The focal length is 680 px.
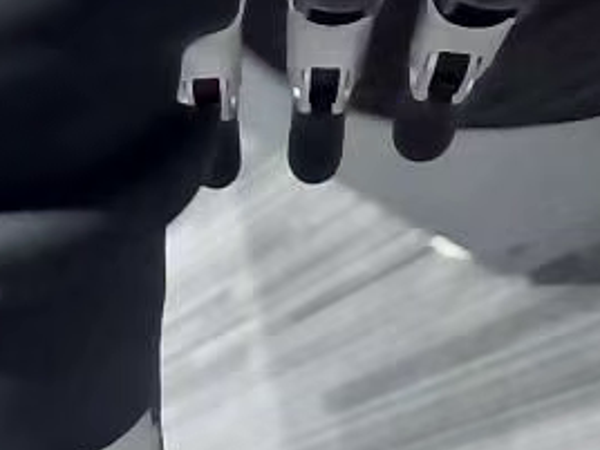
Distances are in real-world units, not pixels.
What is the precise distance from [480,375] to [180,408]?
460mm

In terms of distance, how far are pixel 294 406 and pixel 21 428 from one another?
775 mm

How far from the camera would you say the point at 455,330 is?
0.70 m

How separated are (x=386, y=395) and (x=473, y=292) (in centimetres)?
14.3

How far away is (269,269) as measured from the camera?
2.966ft

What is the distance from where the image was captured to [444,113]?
17.5 centimetres

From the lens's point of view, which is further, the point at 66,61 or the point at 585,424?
the point at 585,424

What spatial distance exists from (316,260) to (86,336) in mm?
798

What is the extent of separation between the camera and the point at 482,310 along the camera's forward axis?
2.261ft

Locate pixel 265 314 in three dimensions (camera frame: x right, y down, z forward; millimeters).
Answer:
(-46, 119, 885)

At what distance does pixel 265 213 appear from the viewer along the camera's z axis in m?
0.94

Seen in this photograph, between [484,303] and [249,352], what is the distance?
32.9cm

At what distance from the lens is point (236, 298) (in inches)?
36.74

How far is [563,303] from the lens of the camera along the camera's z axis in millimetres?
643

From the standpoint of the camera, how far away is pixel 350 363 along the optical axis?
2.525 feet

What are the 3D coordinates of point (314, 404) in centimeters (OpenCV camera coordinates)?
(1.8, 21.3, 78.7)

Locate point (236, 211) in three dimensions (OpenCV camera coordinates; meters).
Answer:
(-0.094, -0.018, 0.988)

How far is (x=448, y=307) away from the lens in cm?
71.2

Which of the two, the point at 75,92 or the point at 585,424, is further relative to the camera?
the point at 585,424

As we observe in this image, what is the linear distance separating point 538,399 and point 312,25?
1.821ft
